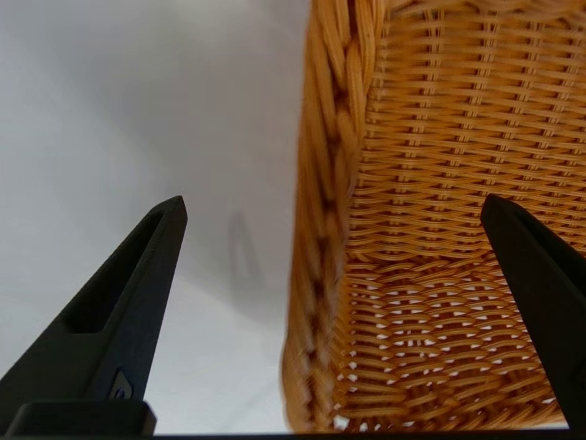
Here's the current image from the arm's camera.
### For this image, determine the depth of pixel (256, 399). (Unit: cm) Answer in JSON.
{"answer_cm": 25.5}

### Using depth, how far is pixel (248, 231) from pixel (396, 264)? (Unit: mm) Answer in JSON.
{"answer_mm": 82}

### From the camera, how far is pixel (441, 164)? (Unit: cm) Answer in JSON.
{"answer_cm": 19.0}

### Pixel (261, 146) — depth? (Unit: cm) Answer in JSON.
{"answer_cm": 17.9}

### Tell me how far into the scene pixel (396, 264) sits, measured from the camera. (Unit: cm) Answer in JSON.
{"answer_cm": 21.2}

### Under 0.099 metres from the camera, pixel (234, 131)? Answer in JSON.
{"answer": false}

